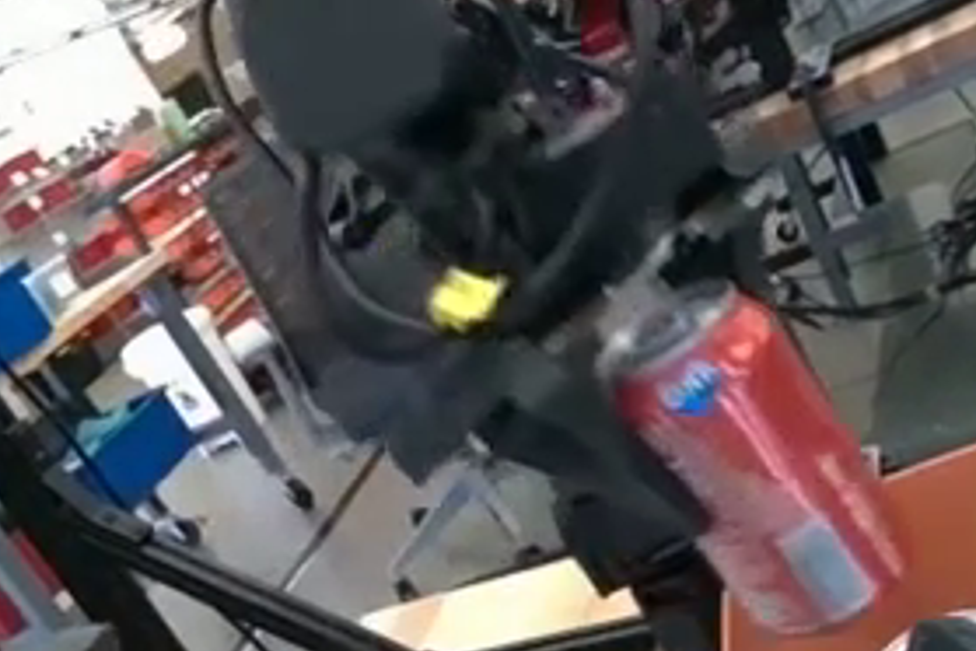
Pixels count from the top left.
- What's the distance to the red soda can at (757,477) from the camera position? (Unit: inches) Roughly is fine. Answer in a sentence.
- The range from the camera to the red soda can at (757,477) is 14 inches.
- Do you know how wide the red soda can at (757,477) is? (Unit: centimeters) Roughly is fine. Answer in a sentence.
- A gripper closing on the red soda can at (757,477) needs an opening of about 5 centimeters.
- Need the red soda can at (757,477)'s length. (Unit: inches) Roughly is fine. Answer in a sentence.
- The length of the red soda can at (757,477) is about 5 inches.
